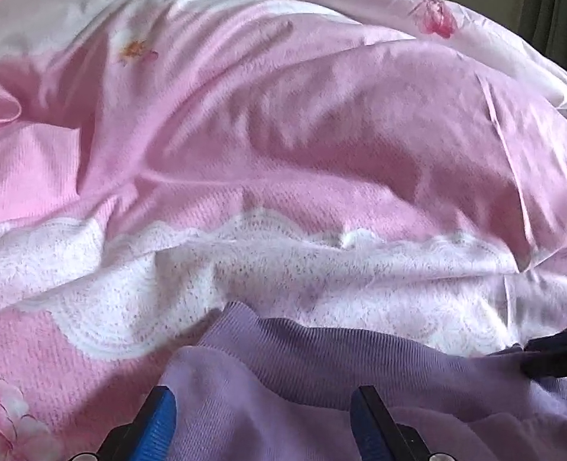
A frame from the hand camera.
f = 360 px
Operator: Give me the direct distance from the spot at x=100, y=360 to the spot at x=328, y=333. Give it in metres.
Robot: about 0.122 m
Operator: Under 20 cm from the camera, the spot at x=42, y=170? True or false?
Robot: false
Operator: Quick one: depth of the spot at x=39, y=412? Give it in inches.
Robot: about 5.1 in
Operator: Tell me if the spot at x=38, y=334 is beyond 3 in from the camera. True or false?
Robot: true
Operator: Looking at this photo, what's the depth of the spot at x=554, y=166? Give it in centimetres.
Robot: about 29.1 cm
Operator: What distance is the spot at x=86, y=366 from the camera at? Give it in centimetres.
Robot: about 15.5 cm
